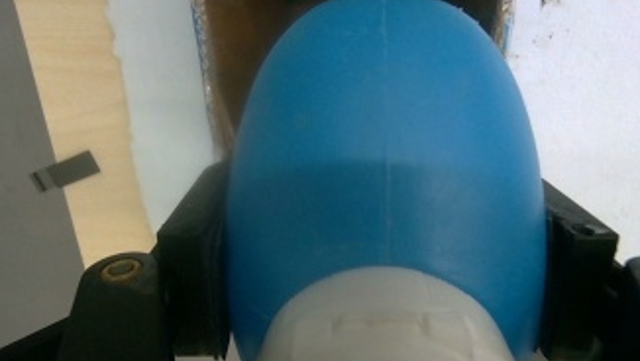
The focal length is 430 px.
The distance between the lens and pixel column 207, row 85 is 14.9cm.
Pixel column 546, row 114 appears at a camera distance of 30.5cm.
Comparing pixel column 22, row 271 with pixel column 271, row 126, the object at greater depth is pixel column 22, row 271.
